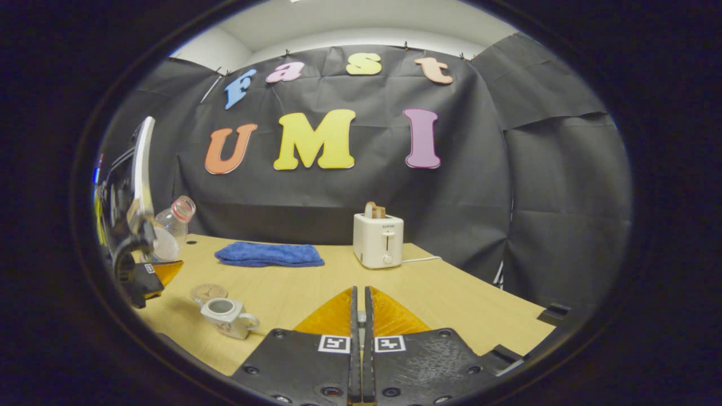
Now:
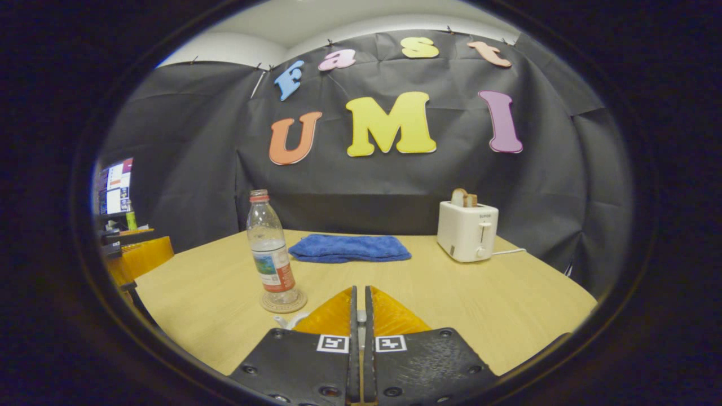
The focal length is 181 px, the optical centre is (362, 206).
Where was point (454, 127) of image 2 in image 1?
[374, 144]
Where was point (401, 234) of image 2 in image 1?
[318, 243]
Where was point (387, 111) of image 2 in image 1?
[314, 128]
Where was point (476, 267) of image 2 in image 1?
[386, 273]
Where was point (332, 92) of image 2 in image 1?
[271, 105]
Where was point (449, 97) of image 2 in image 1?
[375, 115]
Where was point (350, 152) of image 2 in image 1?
[276, 165]
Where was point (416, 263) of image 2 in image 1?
[328, 269]
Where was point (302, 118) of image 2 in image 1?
[239, 129]
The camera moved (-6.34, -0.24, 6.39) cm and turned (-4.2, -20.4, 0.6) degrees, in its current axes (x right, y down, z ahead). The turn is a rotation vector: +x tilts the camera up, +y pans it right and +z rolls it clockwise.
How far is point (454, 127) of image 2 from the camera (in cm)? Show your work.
Match in image 1: (374, 144)
Lens distortion: too large to triangulate
Estimated depth: about 56.8 cm
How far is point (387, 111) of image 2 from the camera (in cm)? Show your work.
Match in image 1: (314, 128)
Lens distortion: too large to triangulate
Estimated depth: about 66.4 cm
